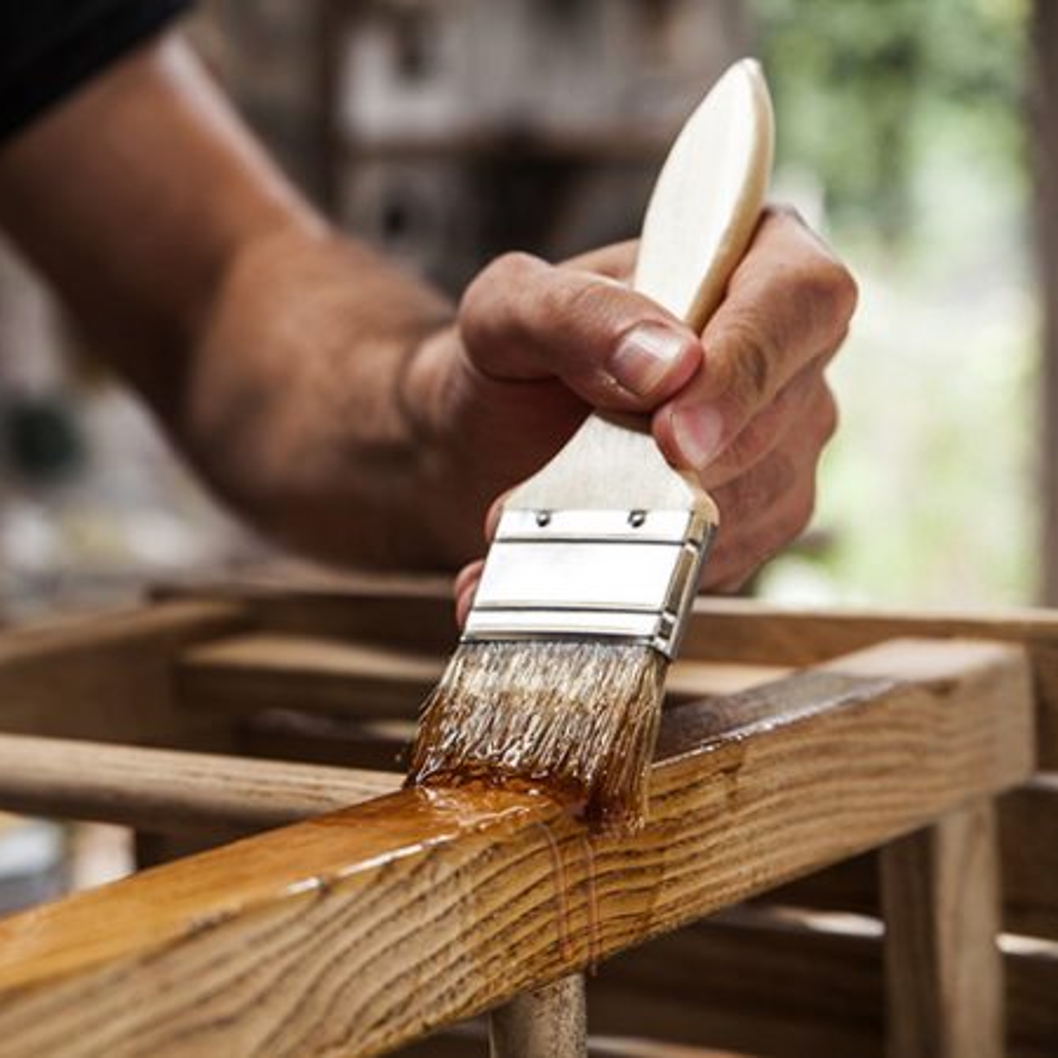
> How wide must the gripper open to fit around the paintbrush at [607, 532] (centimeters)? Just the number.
4.8
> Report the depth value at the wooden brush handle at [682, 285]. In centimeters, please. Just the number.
77.6
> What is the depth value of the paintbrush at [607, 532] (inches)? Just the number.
28.4
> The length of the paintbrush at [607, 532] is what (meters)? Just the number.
0.180
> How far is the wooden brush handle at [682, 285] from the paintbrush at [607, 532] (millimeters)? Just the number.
88
